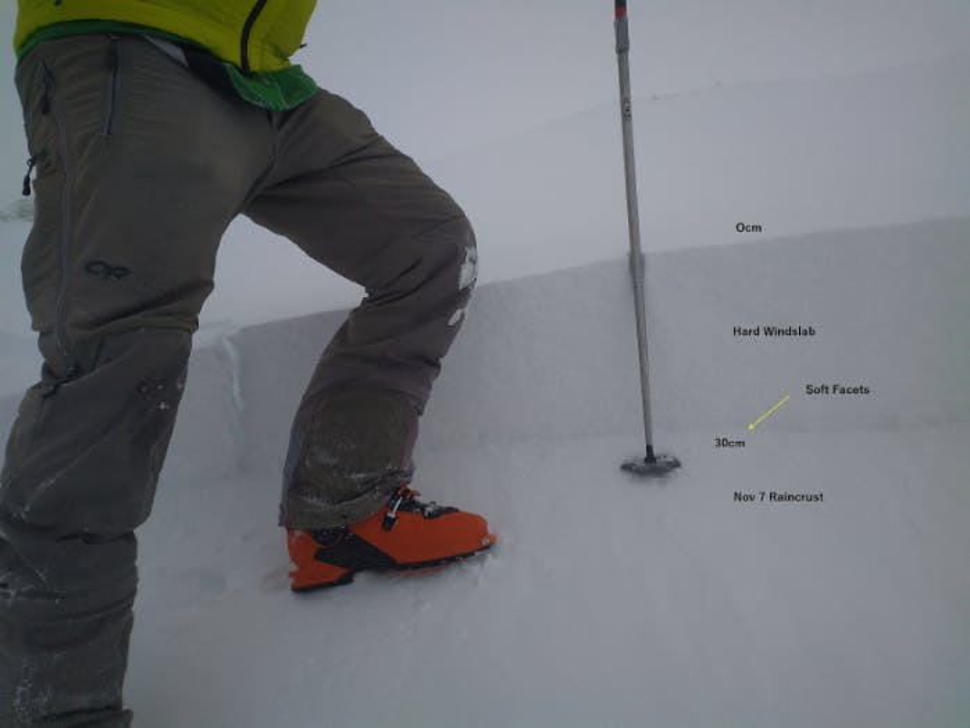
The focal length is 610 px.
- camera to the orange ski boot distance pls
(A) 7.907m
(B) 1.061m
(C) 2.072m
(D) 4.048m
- (B) 1.061m
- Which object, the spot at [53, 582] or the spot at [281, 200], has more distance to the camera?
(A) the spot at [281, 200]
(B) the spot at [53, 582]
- (A) the spot at [281, 200]
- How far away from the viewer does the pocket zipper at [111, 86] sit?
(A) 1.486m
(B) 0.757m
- (B) 0.757m
